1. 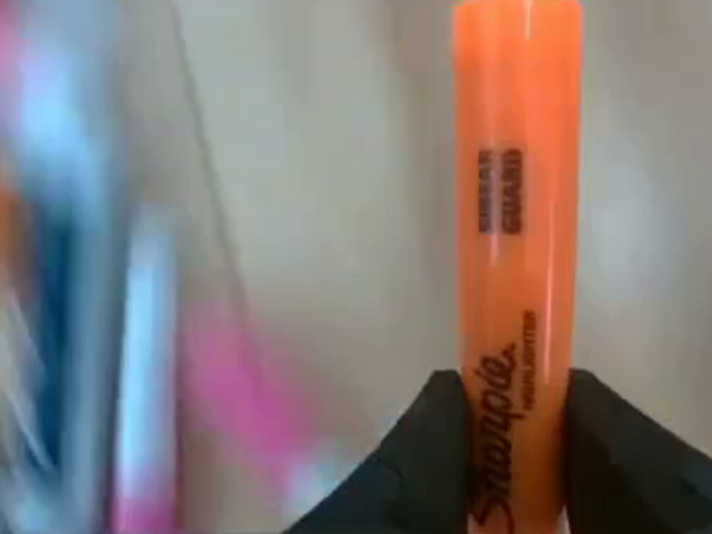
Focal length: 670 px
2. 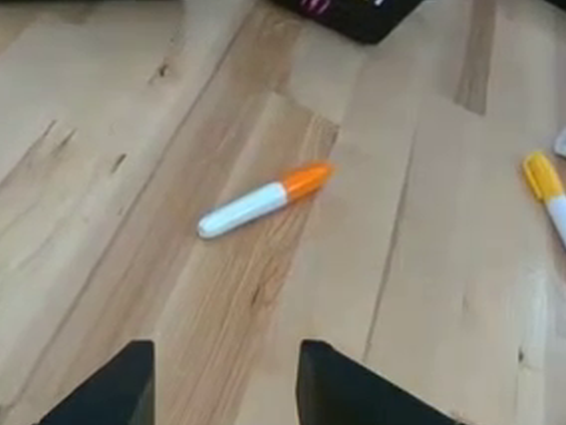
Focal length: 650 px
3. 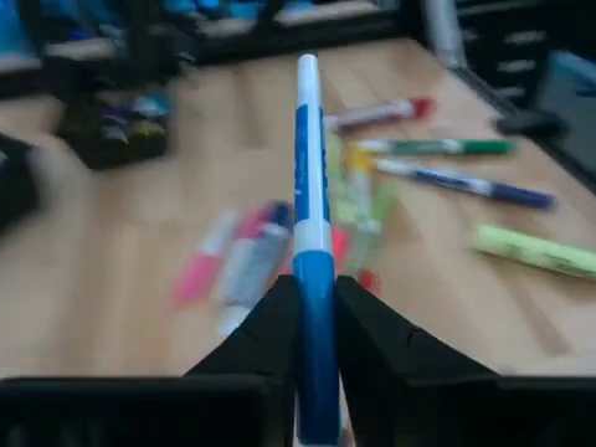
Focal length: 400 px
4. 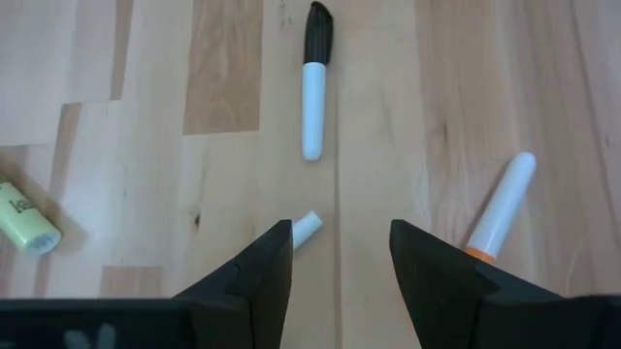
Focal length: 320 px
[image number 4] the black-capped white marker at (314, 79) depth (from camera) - 162 mm
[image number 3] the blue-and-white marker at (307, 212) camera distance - 114 mm
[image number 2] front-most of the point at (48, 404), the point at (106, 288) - the point at (48, 404)
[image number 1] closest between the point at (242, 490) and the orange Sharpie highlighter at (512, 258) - the orange Sharpie highlighter at (512, 258)
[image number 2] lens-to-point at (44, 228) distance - 260 mm
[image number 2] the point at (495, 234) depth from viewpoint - 379 mm
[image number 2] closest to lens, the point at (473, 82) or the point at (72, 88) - the point at (72, 88)
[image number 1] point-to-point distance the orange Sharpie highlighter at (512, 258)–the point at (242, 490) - 96 mm
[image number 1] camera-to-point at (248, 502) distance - 152 mm
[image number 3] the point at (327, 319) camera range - 93 mm
